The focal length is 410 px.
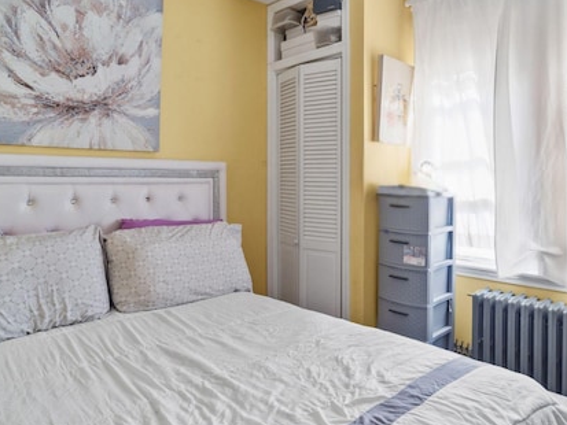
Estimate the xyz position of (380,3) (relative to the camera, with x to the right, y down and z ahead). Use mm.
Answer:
(615, -1324, 2521)

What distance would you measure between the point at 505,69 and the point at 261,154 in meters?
1.64

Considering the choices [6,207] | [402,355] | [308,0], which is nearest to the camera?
[402,355]

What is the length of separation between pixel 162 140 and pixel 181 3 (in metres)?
0.87

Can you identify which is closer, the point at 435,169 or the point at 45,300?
the point at 45,300

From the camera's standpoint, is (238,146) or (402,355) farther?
(238,146)

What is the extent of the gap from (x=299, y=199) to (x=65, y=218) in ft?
4.58

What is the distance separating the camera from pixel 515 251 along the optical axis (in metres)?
2.29

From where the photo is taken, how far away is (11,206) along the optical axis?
6.27ft

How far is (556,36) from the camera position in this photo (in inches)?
82.6

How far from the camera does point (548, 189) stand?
2173mm

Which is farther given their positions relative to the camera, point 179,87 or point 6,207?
point 179,87

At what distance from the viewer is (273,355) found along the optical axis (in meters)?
1.45

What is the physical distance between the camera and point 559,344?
2.10 meters

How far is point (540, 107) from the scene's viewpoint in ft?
7.15

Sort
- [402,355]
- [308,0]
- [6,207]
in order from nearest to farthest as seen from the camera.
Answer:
[402,355], [6,207], [308,0]

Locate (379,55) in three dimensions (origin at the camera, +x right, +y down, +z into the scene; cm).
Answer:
(60, -98, 251)

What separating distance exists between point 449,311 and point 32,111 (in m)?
2.54

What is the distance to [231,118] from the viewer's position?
9.25 feet

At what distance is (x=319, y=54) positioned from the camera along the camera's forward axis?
2604 mm

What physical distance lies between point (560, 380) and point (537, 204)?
2.94 ft

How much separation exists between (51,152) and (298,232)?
1527mm

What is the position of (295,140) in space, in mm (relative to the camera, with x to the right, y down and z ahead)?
(86, -499, 2795)
